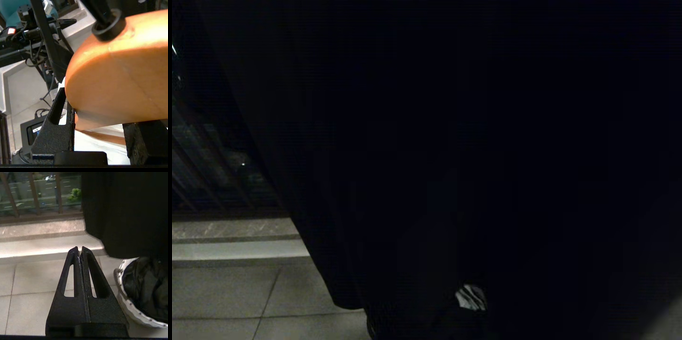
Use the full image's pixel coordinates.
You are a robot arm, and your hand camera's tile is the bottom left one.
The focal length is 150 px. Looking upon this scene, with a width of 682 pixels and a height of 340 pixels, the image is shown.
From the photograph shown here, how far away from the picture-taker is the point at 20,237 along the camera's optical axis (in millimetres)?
837

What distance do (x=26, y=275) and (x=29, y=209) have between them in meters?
0.423

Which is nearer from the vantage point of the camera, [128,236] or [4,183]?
[128,236]

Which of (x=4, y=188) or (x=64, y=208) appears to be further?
(x=64, y=208)

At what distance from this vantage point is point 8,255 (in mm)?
974

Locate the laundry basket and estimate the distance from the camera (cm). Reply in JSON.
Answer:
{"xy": [131, 310], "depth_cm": 61.6}

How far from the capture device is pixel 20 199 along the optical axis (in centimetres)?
80.3

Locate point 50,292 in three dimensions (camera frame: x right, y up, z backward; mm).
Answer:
(-204, -221, -922)

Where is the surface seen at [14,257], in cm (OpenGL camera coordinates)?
(-46.7, -1.2, -98.1)

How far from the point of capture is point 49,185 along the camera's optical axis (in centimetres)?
76.8

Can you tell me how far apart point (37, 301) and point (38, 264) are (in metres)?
0.263

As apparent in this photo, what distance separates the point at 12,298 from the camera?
882 millimetres

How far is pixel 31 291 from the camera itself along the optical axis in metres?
0.915

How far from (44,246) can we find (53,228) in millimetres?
153

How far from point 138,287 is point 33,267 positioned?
0.682m

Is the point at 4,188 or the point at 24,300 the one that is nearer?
the point at 4,188

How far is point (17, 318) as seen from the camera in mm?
815

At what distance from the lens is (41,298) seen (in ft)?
2.926
